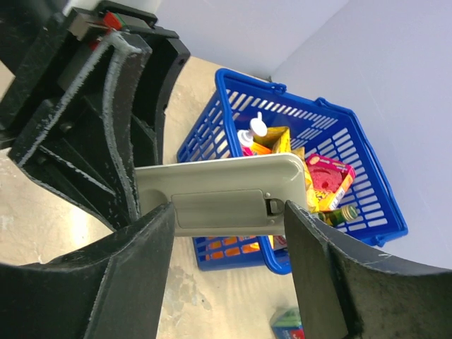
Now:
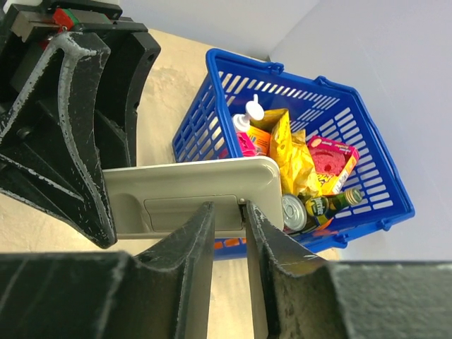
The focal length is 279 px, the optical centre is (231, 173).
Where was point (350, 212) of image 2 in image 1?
[346, 229]
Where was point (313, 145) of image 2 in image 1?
[311, 162]
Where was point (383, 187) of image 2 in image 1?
[378, 205]
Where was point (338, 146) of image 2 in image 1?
[335, 164]
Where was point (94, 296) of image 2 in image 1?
on the gripper
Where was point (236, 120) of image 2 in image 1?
[240, 135]
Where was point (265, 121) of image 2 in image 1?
[267, 137]
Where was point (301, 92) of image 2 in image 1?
[301, 112]
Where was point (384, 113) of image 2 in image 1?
[380, 135]
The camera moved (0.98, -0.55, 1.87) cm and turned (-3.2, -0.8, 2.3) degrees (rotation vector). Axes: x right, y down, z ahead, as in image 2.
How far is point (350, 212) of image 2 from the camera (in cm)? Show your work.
Match in image 1: (346, 229)
Lens distortion: small
Corrected for the turn = (346, 229) rotated by (3.2, 0.8, -2.3) degrees = (351, 209)
Shift in y = 209 − 212 = -3 px, too small to triangulate
Estimated depth ≈ 59.8 cm
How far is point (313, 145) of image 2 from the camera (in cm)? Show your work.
Match in image 1: (311, 162)
Lens distortion: small
Corrected for the turn = (311, 162) rotated by (3.2, 0.8, -2.3) degrees = (315, 143)
Shift in x = 315 − 313 = 2 px, too small to triangulate
Estimated depth ≈ 60.8 cm
